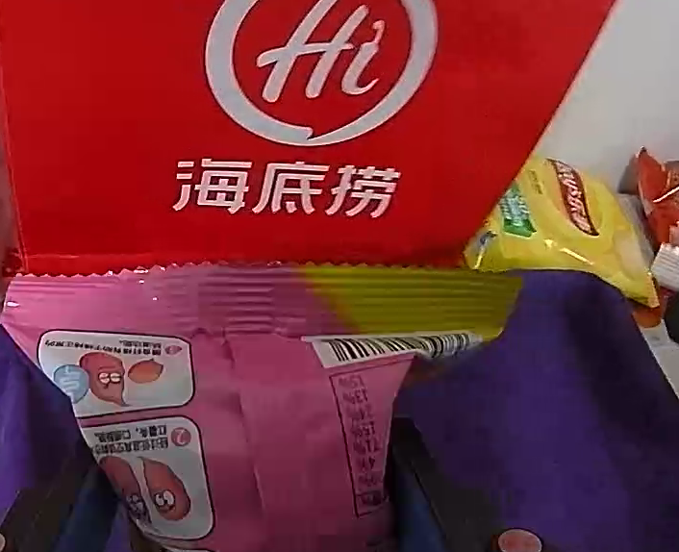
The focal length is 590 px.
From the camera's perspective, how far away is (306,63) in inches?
7.84

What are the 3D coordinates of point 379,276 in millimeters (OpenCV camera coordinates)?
(8, 0, 115)

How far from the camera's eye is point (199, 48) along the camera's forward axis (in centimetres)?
18.1

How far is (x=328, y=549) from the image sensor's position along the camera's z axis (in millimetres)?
93

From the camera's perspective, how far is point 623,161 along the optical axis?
20.07 inches

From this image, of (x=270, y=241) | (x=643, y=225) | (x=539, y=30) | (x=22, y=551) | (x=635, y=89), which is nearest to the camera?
(x=22, y=551)

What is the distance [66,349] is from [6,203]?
20.3cm

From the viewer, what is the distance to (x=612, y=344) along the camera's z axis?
33.3 cm

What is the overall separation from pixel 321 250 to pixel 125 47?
5.32 inches

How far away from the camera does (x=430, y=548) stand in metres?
0.080

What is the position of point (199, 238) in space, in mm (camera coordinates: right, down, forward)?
(-60, -16, 250)

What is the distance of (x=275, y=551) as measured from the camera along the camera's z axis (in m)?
0.091

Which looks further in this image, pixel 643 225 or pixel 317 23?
pixel 643 225

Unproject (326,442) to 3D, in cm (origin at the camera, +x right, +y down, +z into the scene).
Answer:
(-0.2, 2.7, 9.5)

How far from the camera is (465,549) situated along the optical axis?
75mm

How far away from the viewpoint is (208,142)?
21.4cm

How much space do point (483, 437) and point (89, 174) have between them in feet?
0.735

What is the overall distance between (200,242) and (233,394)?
0.168 metres

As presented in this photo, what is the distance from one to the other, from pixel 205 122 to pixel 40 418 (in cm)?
13.1

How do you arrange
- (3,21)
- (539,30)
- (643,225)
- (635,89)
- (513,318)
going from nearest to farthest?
(3,21)
(539,30)
(513,318)
(635,89)
(643,225)

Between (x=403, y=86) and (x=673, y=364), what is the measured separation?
1.027 ft

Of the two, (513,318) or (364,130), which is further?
(513,318)

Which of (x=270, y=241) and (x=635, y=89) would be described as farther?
(x=635, y=89)
